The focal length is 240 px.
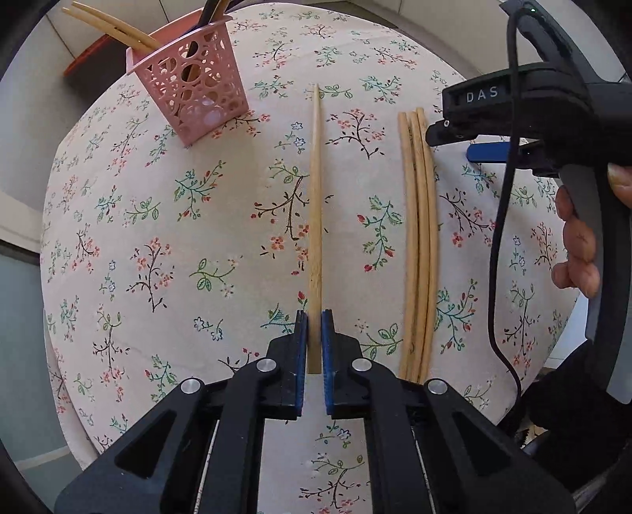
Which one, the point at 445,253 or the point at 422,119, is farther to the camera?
the point at 422,119

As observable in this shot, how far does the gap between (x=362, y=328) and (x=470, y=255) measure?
0.329ft

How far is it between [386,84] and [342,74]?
0.046 meters

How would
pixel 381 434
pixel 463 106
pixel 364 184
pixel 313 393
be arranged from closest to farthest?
pixel 381 434, pixel 463 106, pixel 313 393, pixel 364 184

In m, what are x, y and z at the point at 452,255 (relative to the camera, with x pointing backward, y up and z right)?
(-0.159, 0.003, 0.100)

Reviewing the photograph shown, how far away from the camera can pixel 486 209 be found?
0.549 feet

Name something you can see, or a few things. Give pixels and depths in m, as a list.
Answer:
- single wooden chopstick [315,222]: 0.153 m
- floral tablecloth [190,245]: 0.160 m
- pink perforated holder [190,85]: 0.127 m

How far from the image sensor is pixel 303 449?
13.1cm

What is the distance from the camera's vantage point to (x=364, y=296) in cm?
15.4

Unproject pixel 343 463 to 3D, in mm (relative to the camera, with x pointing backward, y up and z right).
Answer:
(-128, -147, 19)

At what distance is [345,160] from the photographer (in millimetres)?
174

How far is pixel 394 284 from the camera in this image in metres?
0.155

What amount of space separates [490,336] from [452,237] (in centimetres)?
8.4

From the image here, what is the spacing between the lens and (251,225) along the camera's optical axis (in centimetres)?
16.3

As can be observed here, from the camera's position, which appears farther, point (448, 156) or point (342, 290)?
point (448, 156)

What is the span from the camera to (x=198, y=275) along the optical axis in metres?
0.156

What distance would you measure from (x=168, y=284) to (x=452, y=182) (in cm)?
23.6

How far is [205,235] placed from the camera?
0.531ft
